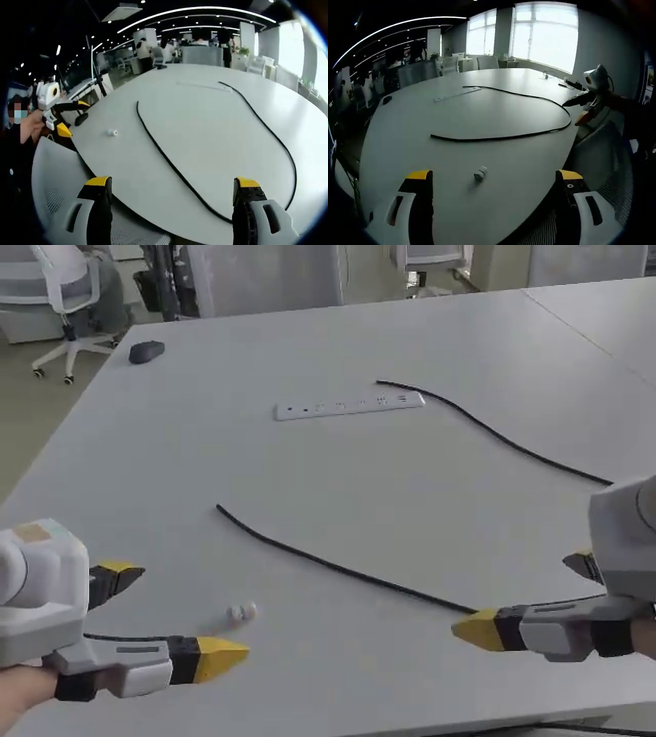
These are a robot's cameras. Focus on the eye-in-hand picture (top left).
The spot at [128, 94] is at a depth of 58.0 cm.
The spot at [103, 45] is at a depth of 335.2 cm.
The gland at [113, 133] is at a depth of 33.7 cm.
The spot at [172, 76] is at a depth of 69.7 cm.
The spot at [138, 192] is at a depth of 19.6 cm.
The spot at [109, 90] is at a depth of 180.6 cm.
